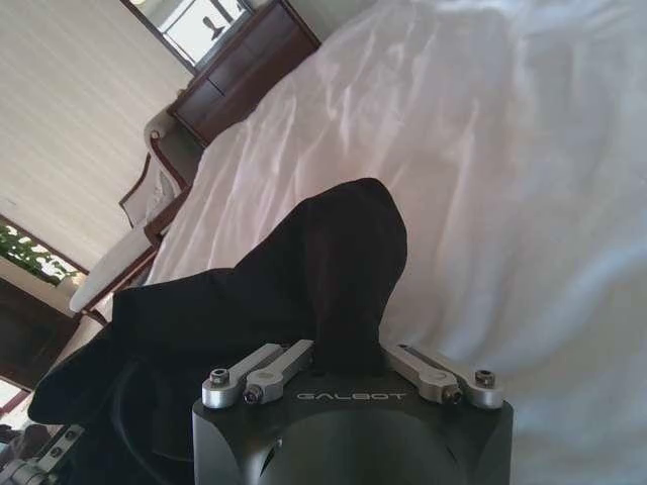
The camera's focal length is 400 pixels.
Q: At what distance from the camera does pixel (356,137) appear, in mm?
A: 576 mm or so.
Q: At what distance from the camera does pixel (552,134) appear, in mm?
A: 314 mm or so.
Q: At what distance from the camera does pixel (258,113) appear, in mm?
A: 1322 mm or so.
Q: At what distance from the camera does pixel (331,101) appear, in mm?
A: 805 mm or so.
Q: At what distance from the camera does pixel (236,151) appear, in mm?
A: 1201 mm or so.
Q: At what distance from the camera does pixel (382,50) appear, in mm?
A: 810 mm or so.
